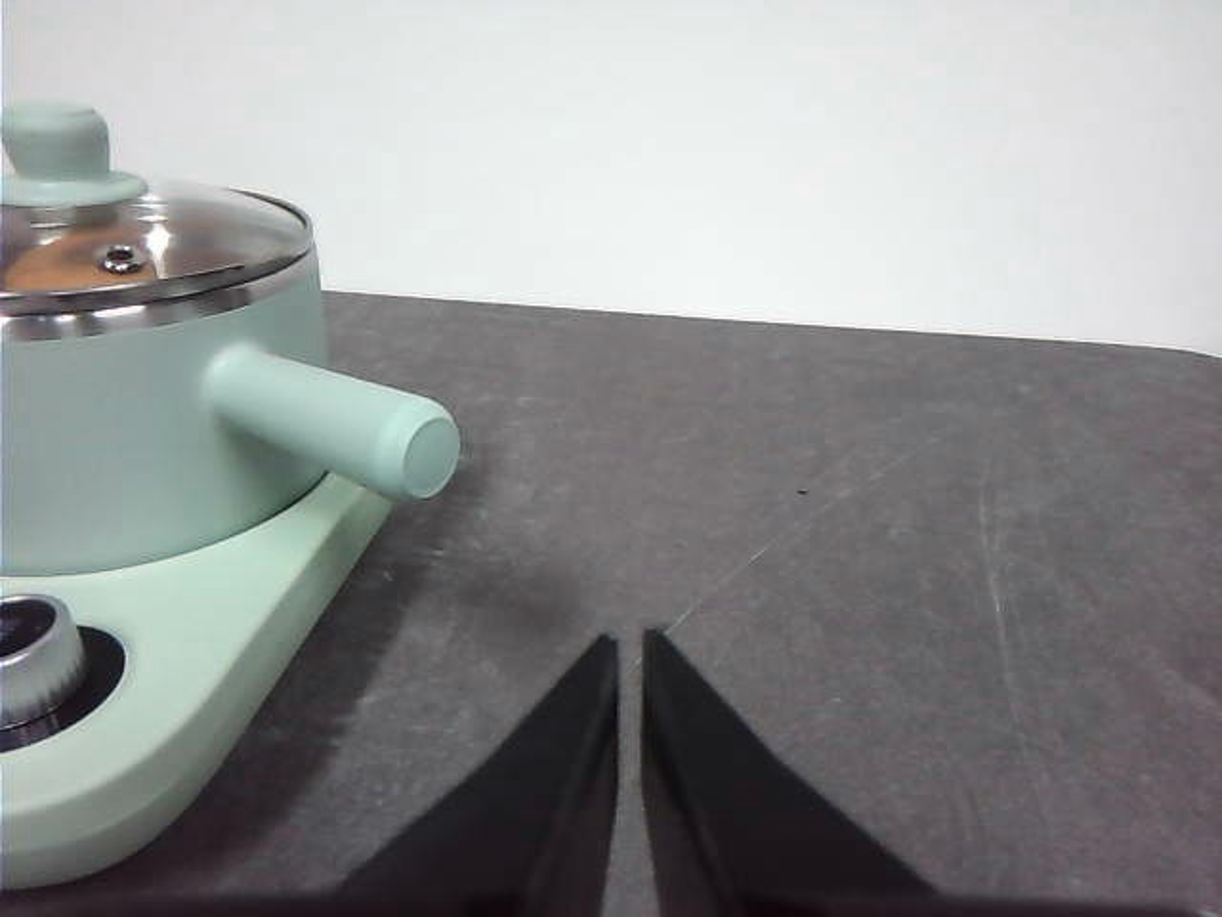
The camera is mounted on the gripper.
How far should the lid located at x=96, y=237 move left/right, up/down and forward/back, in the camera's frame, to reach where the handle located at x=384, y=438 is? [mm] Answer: right by 99, down by 64, back by 30
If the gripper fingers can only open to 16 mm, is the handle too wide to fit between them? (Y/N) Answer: Y
